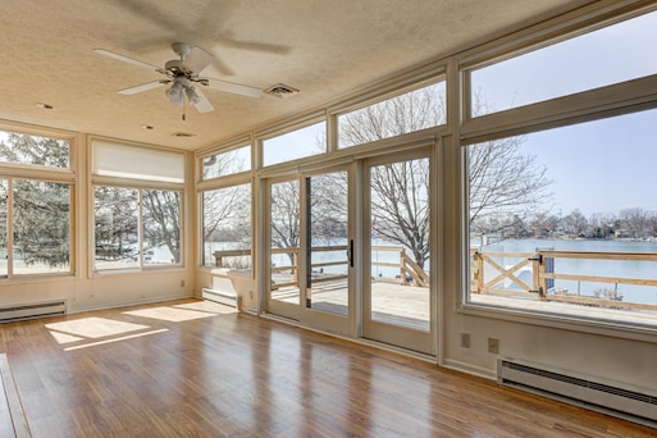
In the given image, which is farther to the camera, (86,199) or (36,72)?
(86,199)

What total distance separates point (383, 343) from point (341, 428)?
70.5 inches

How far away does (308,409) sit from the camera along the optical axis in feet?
8.68

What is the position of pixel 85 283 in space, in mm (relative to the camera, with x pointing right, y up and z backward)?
(-3975, -1063, -5958)

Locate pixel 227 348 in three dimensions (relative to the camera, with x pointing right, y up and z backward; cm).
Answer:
(-111, -144, -402)

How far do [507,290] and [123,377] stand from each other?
3499 mm

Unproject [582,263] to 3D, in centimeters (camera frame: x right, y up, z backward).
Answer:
(200, -35, -295)

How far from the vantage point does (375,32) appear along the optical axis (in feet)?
10.4

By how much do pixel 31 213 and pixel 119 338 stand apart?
2792 millimetres

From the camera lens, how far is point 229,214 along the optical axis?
6577 millimetres

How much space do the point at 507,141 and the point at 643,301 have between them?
5.17 feet

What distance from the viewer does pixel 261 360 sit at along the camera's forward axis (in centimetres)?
365

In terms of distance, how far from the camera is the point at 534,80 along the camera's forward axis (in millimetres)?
3169

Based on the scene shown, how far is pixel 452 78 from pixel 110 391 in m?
4.04

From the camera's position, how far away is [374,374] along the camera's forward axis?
3.30m

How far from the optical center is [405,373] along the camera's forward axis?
3332 mm

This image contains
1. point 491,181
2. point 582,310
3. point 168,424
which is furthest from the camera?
point 491,181

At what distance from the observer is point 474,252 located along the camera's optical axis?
11.5ft

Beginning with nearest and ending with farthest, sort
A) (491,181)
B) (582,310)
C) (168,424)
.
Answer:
(168,424) → (582,310) → (491,181)

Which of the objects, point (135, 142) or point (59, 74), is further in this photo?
point (135, 142)

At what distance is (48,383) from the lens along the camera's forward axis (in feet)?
10.1

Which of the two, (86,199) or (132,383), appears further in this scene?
(86,199)

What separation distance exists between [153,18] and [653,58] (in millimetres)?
3602
